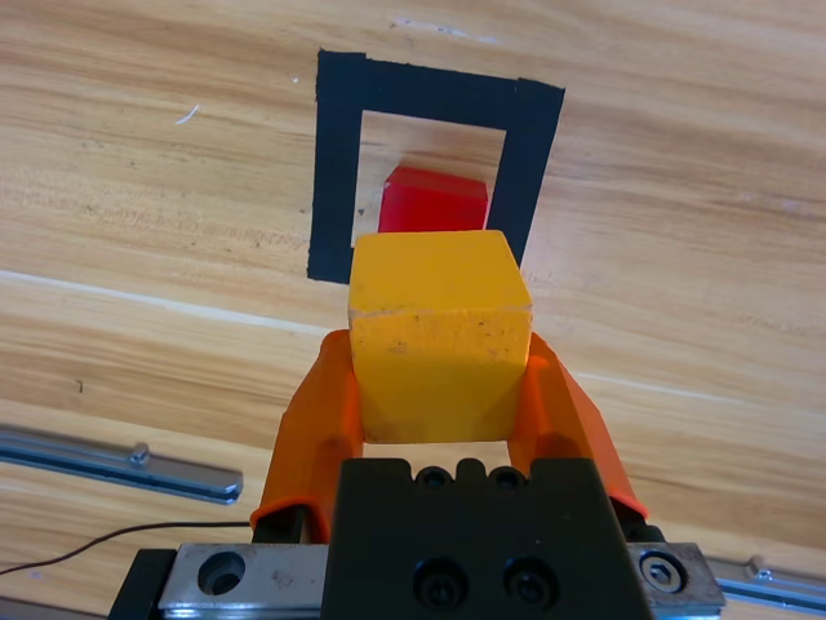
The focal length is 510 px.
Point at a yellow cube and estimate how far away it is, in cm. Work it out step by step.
Pixel: (438, 333)
Opposite edges: (350, 335), (531, 331)
Apparent size = √((531 − 350)² + (335 − 331)²) = 181 px
True size ≈ 3.9 cm
Distance = focal length × true size / apparent size = 510 × 3.9 / 181 = 11.0 cm
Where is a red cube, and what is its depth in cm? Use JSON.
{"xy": [433, 202], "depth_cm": 19.0}
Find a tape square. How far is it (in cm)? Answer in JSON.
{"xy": [333, 167], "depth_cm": 22.9}
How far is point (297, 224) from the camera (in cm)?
24.3
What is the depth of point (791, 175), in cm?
20.9
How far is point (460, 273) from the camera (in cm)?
11.8
